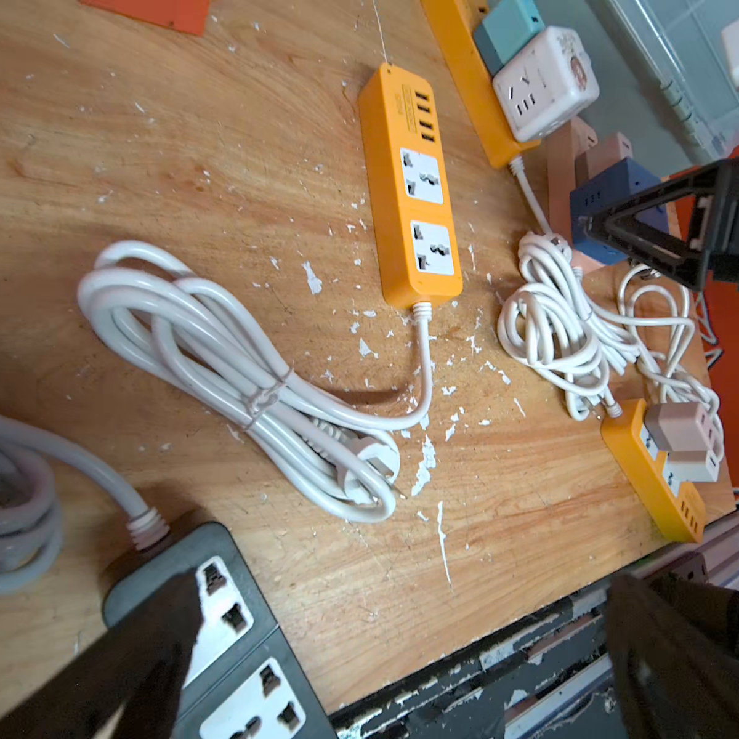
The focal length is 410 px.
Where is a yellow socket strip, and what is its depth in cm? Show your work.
Position in the image: (671, 499)
Endpoints: (621, 415), (695, 542)
Apparent size = √((695 − 621)² + (542 − 415)²) = 147 px
Actual size ≈ 15.0 cm
Depth = focal length × actual size ÷ apparent size = 410 × 15.0 ÷ 147 = 41.8 cm
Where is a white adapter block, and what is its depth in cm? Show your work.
Position in the image: (544, 85)
Endpoints: (520, 51), (570, 117)
Apparent size = √((570 − 520)² + (117 − 51)²) = 83 px
Actual size ≈ 6.1 cm
Depth = focal length × actual size ÷ apparent size = 410 × 6.1 ÷ 83 = 30.1 cm
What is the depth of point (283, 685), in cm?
17.6
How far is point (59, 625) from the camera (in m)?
0.164
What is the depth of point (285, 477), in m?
0.225
